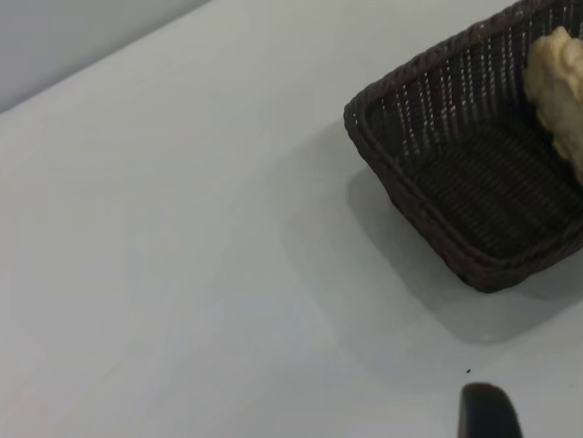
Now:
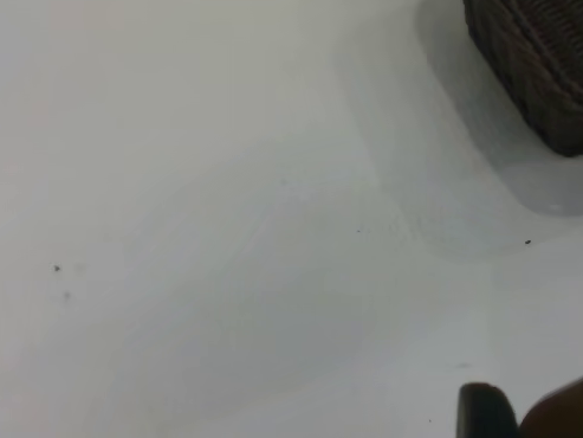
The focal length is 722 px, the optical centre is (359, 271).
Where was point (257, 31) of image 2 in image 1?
[218, 226]
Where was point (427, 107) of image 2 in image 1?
[368, 268]
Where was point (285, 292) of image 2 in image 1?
out of view
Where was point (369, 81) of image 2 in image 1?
[317, 254]
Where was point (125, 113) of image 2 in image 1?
[116, 314]
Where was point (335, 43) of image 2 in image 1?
[284, 226]
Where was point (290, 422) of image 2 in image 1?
out of view
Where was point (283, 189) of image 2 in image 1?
[258, 359]
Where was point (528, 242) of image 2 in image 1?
[468, 371]
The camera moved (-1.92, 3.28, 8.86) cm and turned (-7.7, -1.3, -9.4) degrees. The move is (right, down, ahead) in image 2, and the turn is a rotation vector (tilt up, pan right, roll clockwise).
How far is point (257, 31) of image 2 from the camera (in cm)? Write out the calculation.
Match in image 1: (218, 226)
Lens distortion: small
Without the rotation = (218, 226) rotated by (7.7, 1.3, 9.4) degrees = (250, 106)
Parallax in y = 106 − 31 = 75 px
Pixels from centre = 106 − 271 = -165 px
Depth = (focal length × move down − pixels from centre × move ahead) ÷ parallax = (722 × 3.28 − (-165) × 8.86) ÷ 75 = (2368.16 − (-1461.9)) ÷ 75 = 3830.06 ÷ 75 = 51.1 cm
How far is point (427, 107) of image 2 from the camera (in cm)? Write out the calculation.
Match in image 1: (368, 268)
Lens distortion: small
Without the rotation = (368, 268) rotated by (7.7, 1.3, 9.4) degrees = (393, 174)
Parallax in y = 174 − 107 = 67 px
Pixels from centre = 174 − 271 = -97 px
Depth = (focal length × move down − pixels from centre × move ahead) ÷ parallax = (722 × 3.28 − (-97) × 8.86) ÷ 67 = (2368.16 − (-859.42)) ÷ 67 = 3227.58 ÷ 67 = 48.2 cm
